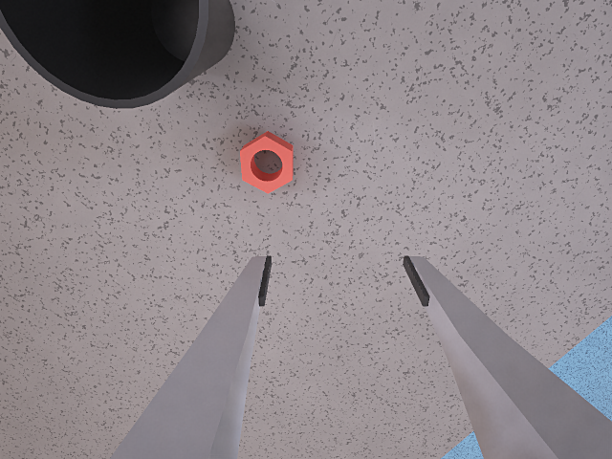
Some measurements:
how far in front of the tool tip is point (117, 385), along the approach About 9.4cm, forward only.
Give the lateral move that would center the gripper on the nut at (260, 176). Should be 4.4cm to the left.
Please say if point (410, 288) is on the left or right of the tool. My answer: right.
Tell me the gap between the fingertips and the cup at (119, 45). Looks like 14.2cm.
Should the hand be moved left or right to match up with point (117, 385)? I'd say left.
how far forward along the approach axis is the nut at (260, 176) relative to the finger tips Around 8.0cm forward.
